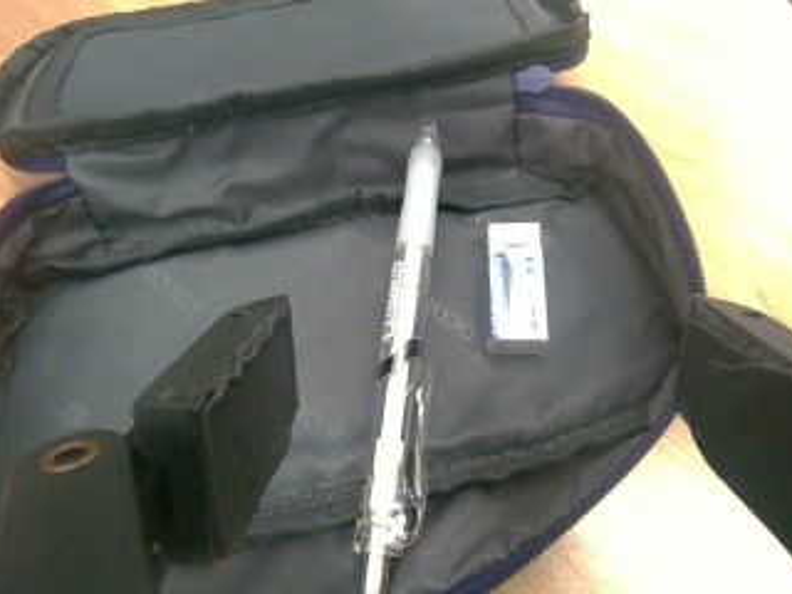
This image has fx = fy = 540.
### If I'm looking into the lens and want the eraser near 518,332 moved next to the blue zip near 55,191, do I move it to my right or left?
right

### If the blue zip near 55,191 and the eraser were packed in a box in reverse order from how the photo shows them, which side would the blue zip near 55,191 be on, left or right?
right

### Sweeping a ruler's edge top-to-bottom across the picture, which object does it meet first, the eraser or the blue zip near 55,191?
the blue zip

